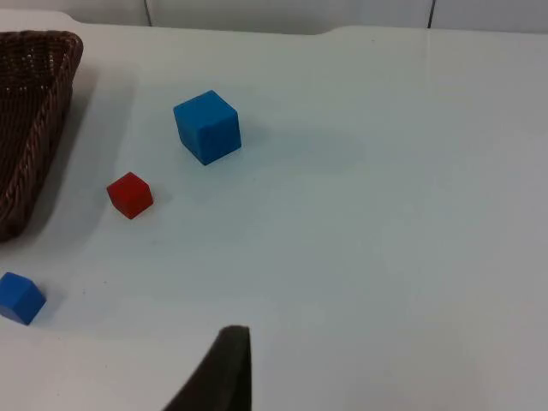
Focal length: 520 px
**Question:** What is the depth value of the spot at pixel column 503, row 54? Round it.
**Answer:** Approximately 67 centimeters.

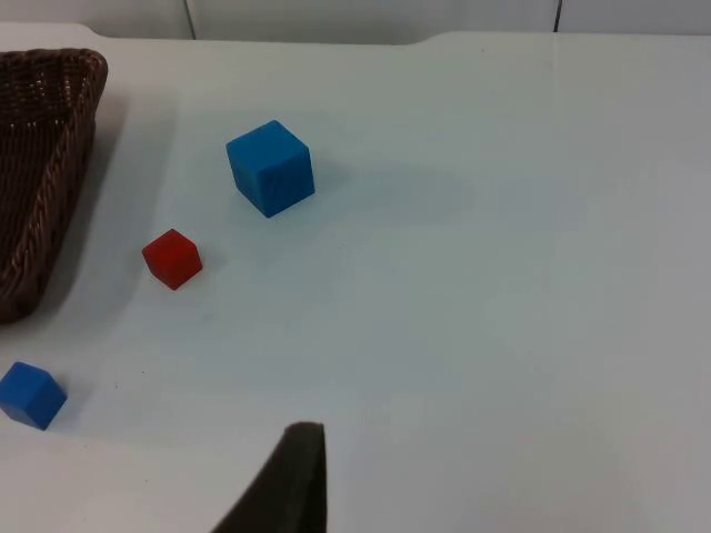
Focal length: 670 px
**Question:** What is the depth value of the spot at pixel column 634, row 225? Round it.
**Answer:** Approximately 53 centimeters.

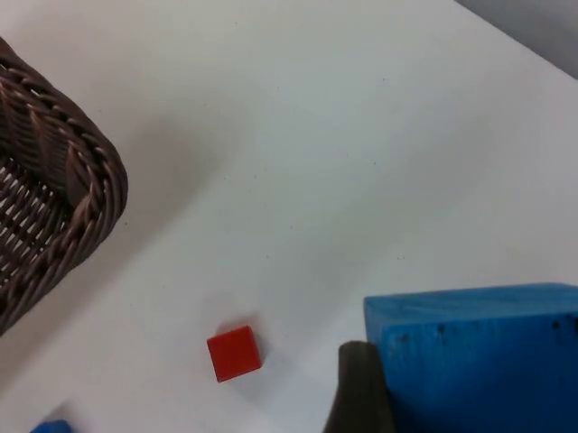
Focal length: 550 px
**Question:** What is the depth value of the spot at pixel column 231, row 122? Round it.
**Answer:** Approximately 43 centimeters.

